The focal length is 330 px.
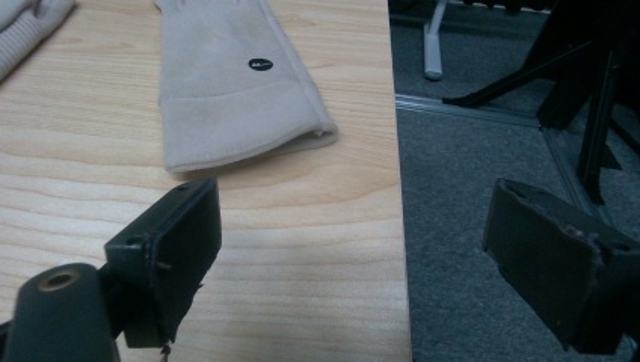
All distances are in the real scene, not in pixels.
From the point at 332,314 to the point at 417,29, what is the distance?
5.975 feet

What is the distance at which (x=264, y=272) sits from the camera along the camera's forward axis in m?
0.12

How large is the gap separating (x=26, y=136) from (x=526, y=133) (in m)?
1.35

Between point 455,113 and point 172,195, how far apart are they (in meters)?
1.28

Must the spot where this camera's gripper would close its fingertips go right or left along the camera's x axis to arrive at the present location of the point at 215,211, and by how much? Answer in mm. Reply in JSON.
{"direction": "left", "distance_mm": 38}

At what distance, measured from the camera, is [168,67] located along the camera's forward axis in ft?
0.66

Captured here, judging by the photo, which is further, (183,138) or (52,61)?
(52,61)

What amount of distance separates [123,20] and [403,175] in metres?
0.86

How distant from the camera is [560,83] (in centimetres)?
112.3

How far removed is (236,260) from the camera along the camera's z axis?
127mm

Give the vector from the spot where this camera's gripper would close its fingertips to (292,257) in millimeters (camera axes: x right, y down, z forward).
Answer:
(-20, 24, 17)

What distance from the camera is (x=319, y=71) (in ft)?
0.73

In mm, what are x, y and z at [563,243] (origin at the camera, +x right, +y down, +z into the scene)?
(50, 13, 66)

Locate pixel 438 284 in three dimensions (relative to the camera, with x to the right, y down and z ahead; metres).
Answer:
(0.287, 0.250, 0.789)

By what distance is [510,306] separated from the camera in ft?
2.52

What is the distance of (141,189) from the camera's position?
0.485 feet

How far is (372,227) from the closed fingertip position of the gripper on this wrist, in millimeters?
34

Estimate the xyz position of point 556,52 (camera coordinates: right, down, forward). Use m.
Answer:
(0.810, -0.441, 1.114)

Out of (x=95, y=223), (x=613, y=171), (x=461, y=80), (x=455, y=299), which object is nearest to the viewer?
(x=95, y=223)

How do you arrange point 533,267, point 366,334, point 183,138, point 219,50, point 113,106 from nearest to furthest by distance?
point 533,267, point 366,334, point 183,138, point 113,106, point 219,50

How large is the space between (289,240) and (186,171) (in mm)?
58

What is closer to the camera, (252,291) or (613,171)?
(252,291)

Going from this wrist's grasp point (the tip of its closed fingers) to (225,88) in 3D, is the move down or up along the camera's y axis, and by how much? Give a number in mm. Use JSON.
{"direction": "up", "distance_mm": 58}

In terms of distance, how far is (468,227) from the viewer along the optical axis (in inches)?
35.36

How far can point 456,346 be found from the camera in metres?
0.70

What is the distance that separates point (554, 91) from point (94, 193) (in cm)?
140.1

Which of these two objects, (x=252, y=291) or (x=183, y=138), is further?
(x=183, y=138)
